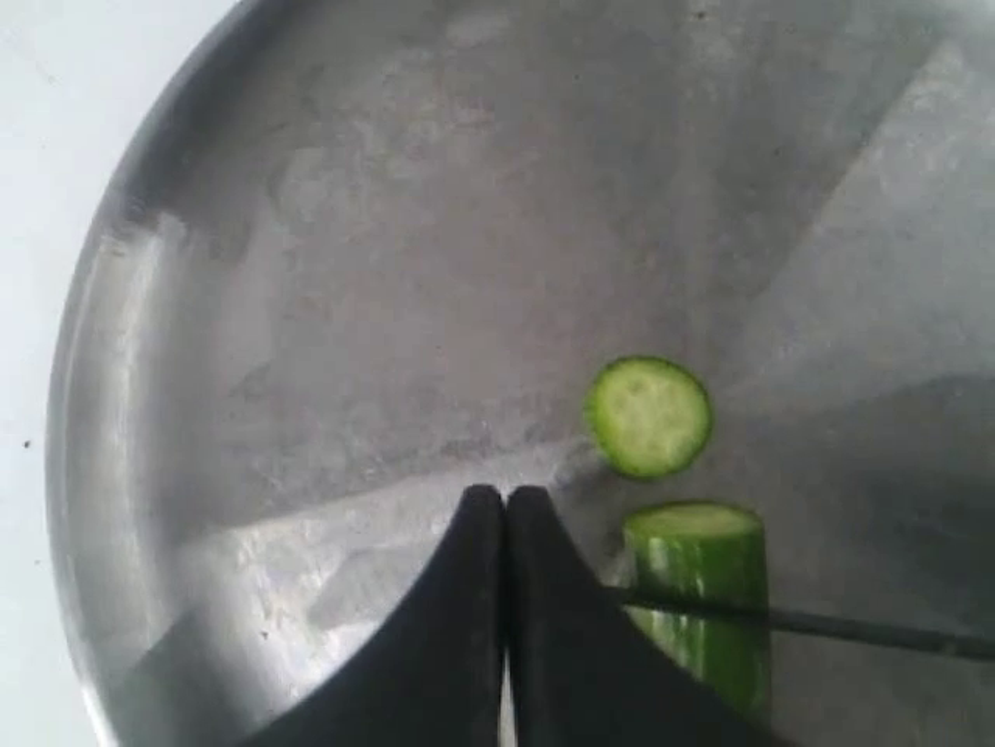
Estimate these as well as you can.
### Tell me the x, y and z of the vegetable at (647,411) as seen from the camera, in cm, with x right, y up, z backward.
[2.9, -1.4, -14.5]

